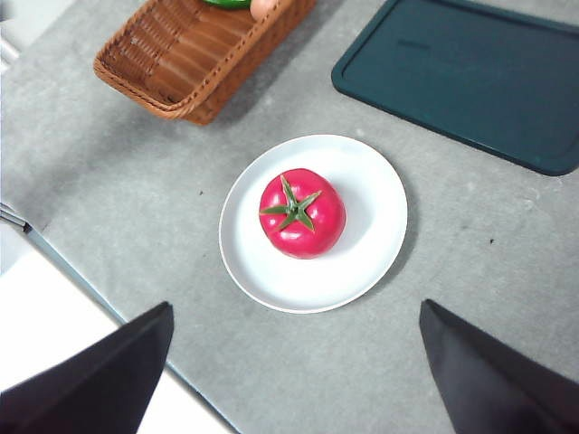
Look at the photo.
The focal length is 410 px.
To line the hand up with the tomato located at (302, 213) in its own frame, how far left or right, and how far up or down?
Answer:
right by 0.4 centimetres, down by 4.9 centimetres
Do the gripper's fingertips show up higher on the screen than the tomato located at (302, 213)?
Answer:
no
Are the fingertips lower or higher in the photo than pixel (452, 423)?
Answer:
higher
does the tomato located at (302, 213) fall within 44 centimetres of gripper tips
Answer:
yes
